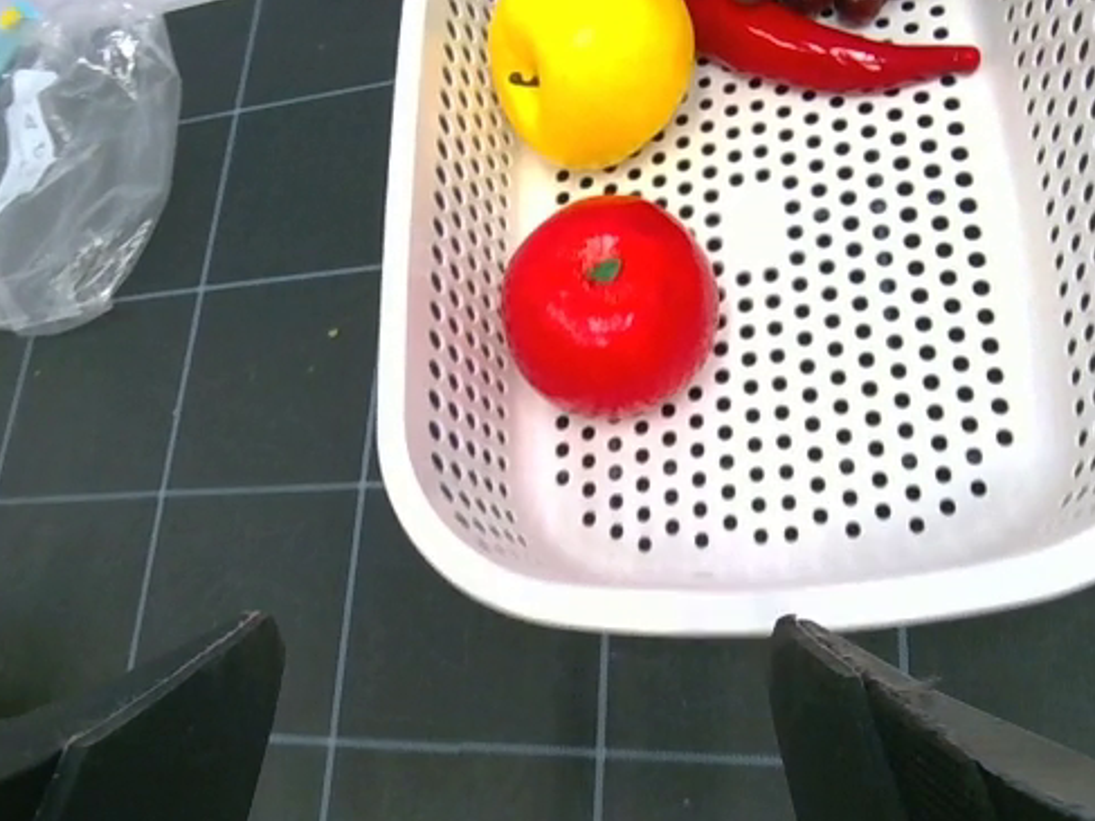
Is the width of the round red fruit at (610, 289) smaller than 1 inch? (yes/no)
no
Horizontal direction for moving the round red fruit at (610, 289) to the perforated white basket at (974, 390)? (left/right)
right
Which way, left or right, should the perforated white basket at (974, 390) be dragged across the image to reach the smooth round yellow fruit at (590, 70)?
left
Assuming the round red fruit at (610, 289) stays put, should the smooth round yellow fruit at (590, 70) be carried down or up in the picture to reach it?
down
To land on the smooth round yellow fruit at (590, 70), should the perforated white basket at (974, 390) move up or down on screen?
up
